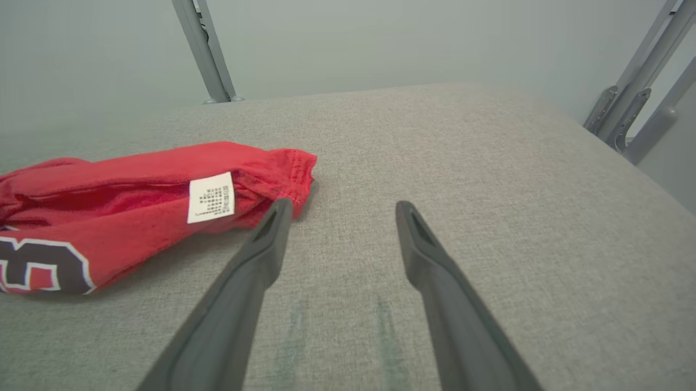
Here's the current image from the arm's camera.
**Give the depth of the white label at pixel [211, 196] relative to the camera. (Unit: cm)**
15.4

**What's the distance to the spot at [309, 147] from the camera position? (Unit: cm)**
26.4

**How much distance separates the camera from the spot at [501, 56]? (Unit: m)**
0.620

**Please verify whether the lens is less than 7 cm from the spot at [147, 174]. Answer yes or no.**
No

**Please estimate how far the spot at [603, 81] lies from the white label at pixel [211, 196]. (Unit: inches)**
38.6

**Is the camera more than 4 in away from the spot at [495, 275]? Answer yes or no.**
Yes

